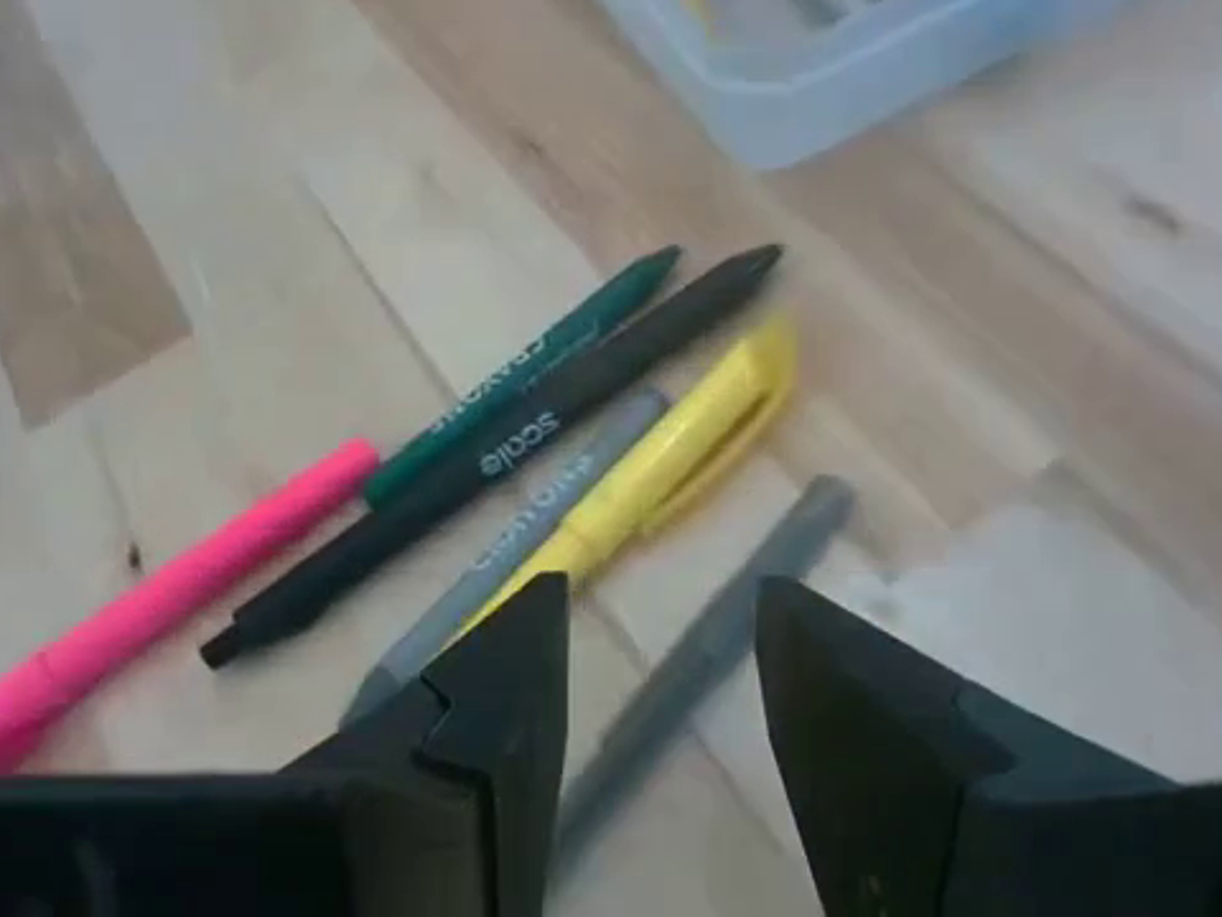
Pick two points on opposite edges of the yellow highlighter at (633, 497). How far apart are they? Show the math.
Real size ≈ 1.5 cm
Endpoints: (608, 472), (663, 526)
Apparent size = sqrt((663 - 608)^2 + (526 - 472)^2) = 77 px
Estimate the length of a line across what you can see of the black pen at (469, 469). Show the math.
Real size ≈ 14.6 cm
Endpoints: (206, 663), (775, 245)
Apparent size = sqrt((775 - 206)^2 + (663 - 245)^2) = 706 px
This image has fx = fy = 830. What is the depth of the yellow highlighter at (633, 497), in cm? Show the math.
Depth = focal length * real size / apparent size = 830 * 1.5 / 77 = 16.2 cm
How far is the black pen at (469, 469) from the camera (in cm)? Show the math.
Depth = focal length * real size / apparent size = 830 * 14.6 / 706 = 17.2 cm
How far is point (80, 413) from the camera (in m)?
0.198
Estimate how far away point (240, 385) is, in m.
0.194
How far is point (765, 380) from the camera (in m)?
0.166
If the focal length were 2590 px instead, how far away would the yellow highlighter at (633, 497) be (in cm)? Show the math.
Depth = focal length * real size / apparent size = 2590 * 1.5 / 77 = 50.5 cm
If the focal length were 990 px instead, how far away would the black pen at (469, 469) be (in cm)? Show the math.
Depth = focal length * real size / apparent size = 990 * 14.6 / 706 = 20.5 cm
